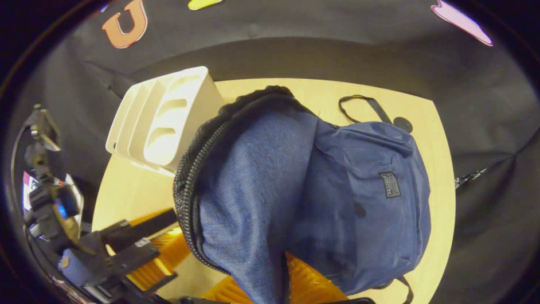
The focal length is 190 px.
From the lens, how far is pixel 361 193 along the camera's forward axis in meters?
0.296

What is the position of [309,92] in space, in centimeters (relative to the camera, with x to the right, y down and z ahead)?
(11.4, -20.4, 52.9)

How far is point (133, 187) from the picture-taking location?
545mm

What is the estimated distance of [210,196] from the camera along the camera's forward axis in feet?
0.327

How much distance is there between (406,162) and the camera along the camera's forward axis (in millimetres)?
299

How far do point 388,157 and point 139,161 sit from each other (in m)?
0.600

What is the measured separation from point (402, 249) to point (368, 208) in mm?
109

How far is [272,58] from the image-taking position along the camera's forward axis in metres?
0.493

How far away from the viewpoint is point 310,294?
0.221 ft

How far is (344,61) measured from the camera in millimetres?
430

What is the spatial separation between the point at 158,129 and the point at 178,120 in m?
0.058

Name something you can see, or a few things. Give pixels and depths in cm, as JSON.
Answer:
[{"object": "navy schoolbag", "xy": [363, 196], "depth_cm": 29.3}]

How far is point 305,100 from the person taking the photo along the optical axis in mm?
515

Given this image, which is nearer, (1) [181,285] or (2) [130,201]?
(1) [181,285]

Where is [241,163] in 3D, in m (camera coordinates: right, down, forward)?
(-0.016, 0.007, 0.109)

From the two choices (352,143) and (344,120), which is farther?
(344,120)

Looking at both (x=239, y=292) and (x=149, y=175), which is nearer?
(x=239, y=292)

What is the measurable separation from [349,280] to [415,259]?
0.134 metres
